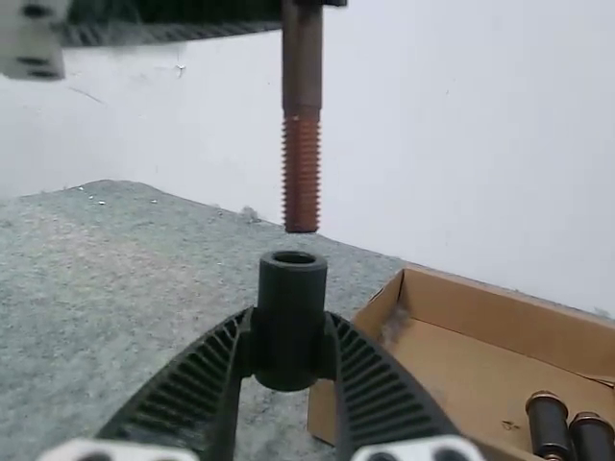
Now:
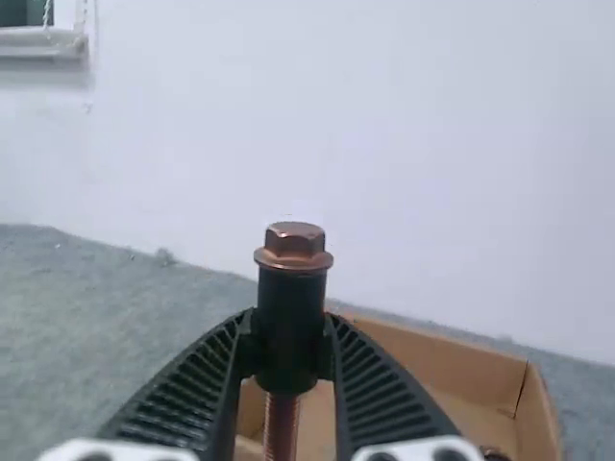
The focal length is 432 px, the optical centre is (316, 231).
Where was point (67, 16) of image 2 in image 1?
out of view
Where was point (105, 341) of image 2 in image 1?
[203, 287]
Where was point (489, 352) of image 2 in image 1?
[589, 320]
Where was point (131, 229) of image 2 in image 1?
[219, 187]
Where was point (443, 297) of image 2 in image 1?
[534, 264]
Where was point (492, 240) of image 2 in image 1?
[595, 205]
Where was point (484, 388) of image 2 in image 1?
[580, 356]
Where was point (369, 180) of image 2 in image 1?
[459, 139]
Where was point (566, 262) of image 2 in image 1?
out of view
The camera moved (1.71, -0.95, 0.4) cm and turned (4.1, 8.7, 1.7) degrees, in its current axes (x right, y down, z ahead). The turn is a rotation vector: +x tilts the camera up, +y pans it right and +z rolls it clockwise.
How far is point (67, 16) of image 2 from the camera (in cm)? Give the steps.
Same point in image 1: out of view, so can't triangulate
Depth ~ 51.6 cm
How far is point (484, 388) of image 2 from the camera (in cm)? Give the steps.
Same point in image 1: (580, 356)
Lens distortion: small
Without the rotation = (580, 356) rotated by (-4.1, -8.7, -1.7) degrees = (505, 373)
Parallax in x = 505 - 484 = 21 px
Pixels from centre = 505 - 316 = 189 px
Depth = (focal length * move right - pixels from centre * move ahead) / parallax = (432 * 1.71 - 189 * 0.4) / 21 = (738.72 - 75.6) / 21 = 663.12 / 21 = 31.6 cm
